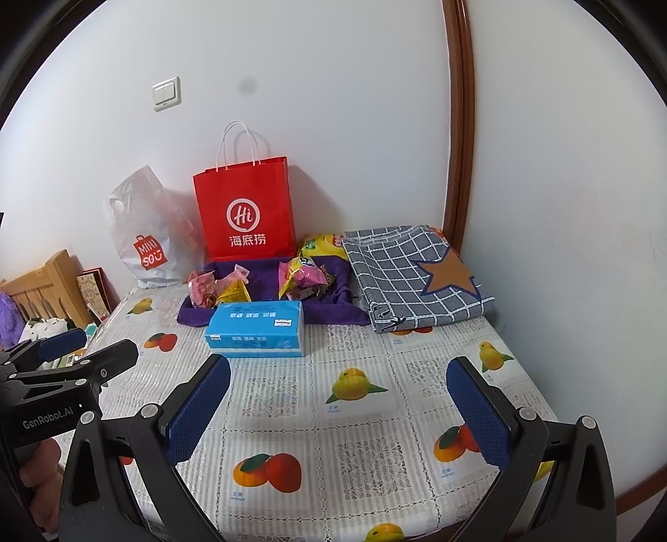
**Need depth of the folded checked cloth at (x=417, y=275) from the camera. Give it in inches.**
Roughly 22.0in.

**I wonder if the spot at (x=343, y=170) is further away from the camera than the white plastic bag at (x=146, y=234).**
yes

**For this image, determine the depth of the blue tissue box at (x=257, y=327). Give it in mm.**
The camera is 374mm from the blue tissue box at (x=257, y=327).

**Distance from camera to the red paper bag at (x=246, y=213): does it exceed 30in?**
no

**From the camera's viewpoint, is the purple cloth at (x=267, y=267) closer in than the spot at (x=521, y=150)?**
no

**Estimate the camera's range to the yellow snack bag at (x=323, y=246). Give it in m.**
About 0.656m from the camera.

